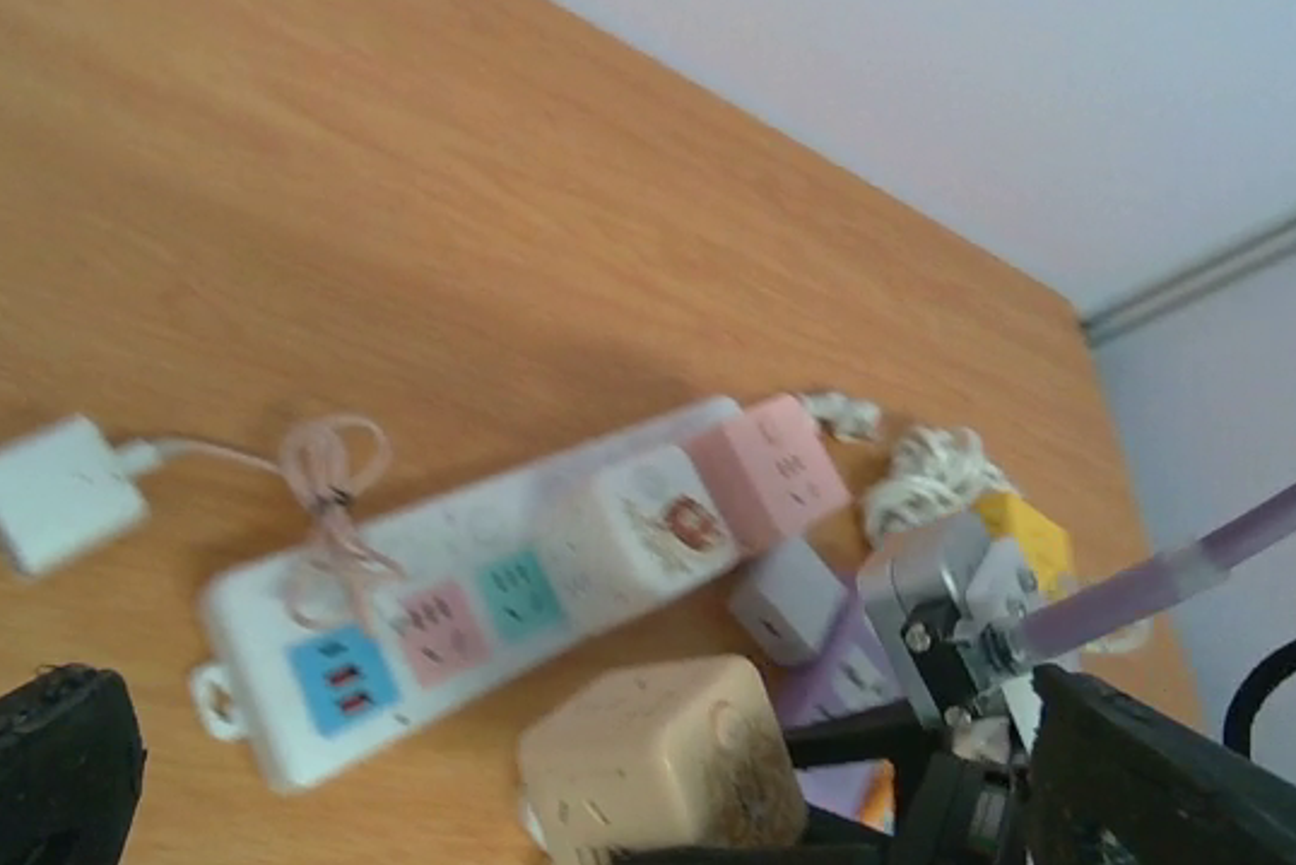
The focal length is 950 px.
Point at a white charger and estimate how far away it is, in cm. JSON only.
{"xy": [49, 495], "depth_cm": 30.9}
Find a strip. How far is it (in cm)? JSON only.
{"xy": [502, 589], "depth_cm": 38.8}
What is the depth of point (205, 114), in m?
0.441
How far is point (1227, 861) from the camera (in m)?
0.065
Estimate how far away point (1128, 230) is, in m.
0.837
